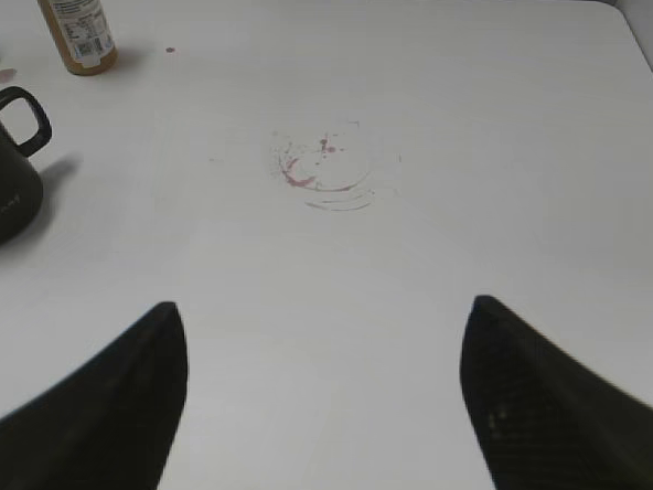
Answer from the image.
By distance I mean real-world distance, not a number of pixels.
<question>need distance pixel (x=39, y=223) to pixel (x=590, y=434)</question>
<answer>Approx. 429mm</answer>
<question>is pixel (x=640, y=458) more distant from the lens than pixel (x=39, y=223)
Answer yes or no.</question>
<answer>No</answer>
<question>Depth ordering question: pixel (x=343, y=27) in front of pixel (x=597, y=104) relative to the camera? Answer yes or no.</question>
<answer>No</answer>
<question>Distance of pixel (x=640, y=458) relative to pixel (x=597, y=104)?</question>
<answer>Approx. 510mm</answer>
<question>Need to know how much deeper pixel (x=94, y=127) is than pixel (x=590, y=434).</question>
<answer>Approx. 411mm</answer>
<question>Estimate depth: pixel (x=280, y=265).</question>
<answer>Approx. 392mm</answer>
